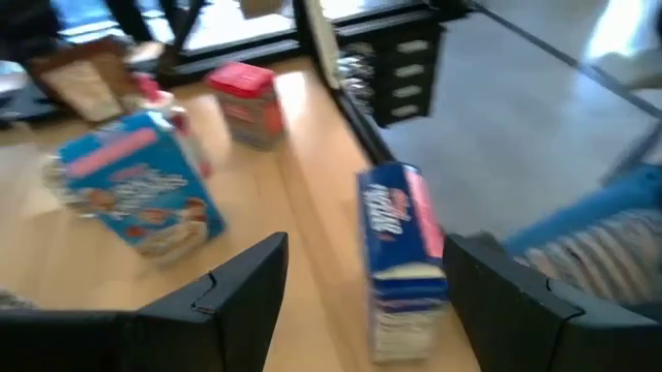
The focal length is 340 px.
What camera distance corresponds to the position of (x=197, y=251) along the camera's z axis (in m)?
0.32

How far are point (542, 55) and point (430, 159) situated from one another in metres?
1.20

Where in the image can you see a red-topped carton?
(246, 101)

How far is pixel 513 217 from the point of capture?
1.27 metres

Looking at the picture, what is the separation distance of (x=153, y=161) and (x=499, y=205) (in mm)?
1328

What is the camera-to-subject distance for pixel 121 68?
1.220ft

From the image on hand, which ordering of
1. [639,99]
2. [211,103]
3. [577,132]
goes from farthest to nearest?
[639,99] > [577,132] > [211,103]

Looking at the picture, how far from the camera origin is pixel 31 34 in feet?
1.26

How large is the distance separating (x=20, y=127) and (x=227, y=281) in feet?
1.92

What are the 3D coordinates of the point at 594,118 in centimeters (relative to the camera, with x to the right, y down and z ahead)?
(126.2, -34.7, 160.7)

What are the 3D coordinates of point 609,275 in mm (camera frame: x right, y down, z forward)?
(408, 127, 490)

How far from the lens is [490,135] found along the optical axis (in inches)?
61.85

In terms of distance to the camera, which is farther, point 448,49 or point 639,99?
point 448,49

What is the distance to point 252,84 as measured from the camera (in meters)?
0.34

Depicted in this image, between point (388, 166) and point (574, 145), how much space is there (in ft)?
5.54

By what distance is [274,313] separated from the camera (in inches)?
3.61

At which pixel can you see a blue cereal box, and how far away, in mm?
(402,257), 152 mm

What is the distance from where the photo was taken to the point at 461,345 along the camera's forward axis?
0.24m

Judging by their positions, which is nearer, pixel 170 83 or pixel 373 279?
pixel 373 279
